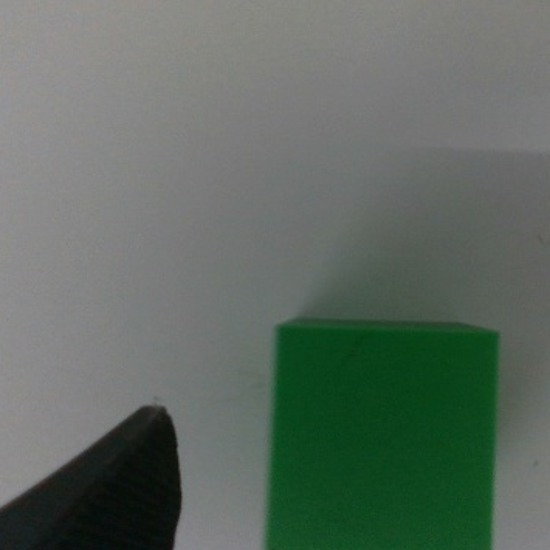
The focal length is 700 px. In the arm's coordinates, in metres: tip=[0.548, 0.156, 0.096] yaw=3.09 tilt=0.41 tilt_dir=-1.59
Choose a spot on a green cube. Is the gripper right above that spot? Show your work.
Green cube: pixel (385, 437)
Going straight down, the gripper lands at: (384, 430)
Error right in the picture ≈ 0.000 m
Error up in the picture ≈ -0.001 m
Picture right, in the arm's axes = (cos(yaw), sin(yaw)) = (cos(3.09), sin(3.09)) = (-0.999, 0.052)
Picture up, in the arm's axes = (-sin(yaw), cos(yaw)) = (-0.052, -0.999)
Move = error right · picture right + error up · picture up = 0.000 · (-0.999, 0.052) + (-0.001) · (-0.052, -0.999) = (0.000, 0.001) m
Goal = tip + move = (0.548, 0.156) + (0.000, 0.001) = (0.548, 0.157) m
Length of the move = √(0.000² + 0.001²) = 0.001 m
Lined up (within 0.02 m)? 0.001 < 0.02, so yes
